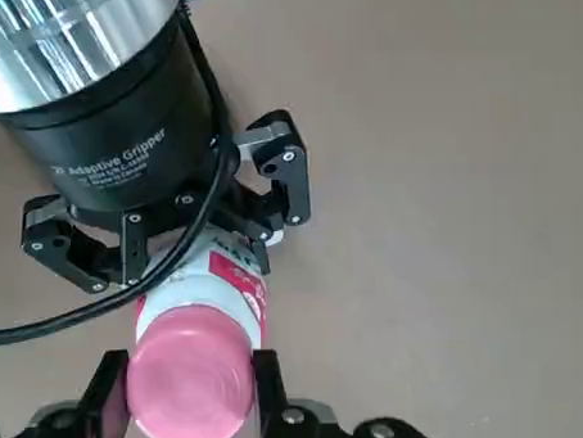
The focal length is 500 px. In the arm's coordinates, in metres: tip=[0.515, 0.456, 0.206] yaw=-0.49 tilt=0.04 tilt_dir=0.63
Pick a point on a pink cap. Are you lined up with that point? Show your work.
Pink cap: at (190, 388)
Going straight down, the gripper lands at: (194, 370)
Gap right in the picture ≈ 0.000 m
Gap up in the picture ≈ -0.001 m
Picture right, in the arm's axes = (cos(yaw), sin(yaw)) = (cos(-0.49), sin(-0.49)) = (0.882, -0.471)
Picture up, in the arm's axes = (-sin(yaw), cos(yaw)) = (0.471, 0.882)
Move = gap right * picture right + gap up * picture up = 0.000 * (0.882, -0.471) + (-0.001) * (0.471, 0.882) = (0.000, -0.001) m
New position = tip + move = (0.515, 0.456) + (0.000, -0.001) = (0.515, 0.455) m
Distance to move = sqrt(0.000^2 + (-0.001)^2) = 0.001 m
Lined up (within 0.02 m)? 0.001 < 0.02, so yes
